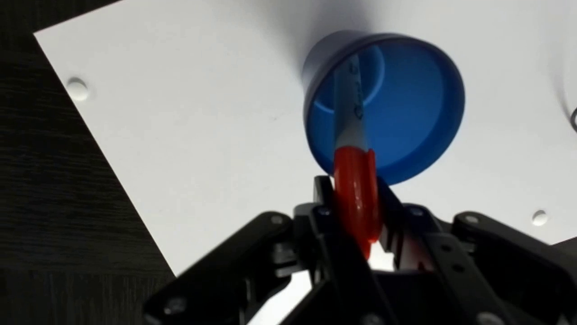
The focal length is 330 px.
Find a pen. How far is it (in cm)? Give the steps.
Position in the image: (352, 167)
Opposite edges: (333, 162), (375, 159)
Apparent span = √((375 - 333)² + (162 - 159)²) = 42 px
True span ≈ 1.9 cm
Depth = focal length · true span / apparent span = 330 · 1.9 / 42 = 14.9 cm
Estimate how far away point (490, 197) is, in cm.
27.5
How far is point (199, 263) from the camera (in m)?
0.096
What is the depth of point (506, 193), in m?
0.275
